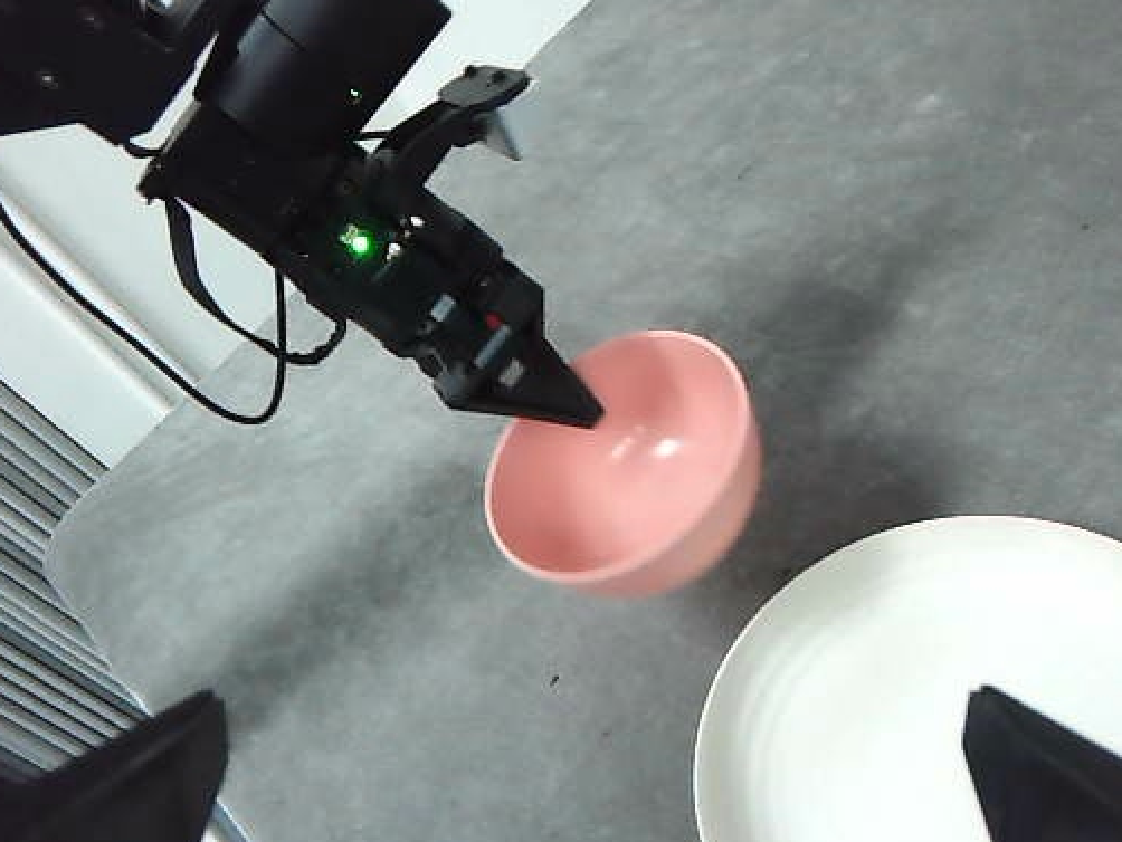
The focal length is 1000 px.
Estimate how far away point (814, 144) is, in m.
0.66
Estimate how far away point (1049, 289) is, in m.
0.50
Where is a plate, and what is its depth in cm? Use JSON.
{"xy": [868, 762], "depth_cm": 38.7}
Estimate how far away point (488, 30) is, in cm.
119.9
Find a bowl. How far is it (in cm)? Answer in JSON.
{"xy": [635, 492], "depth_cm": 46.1}
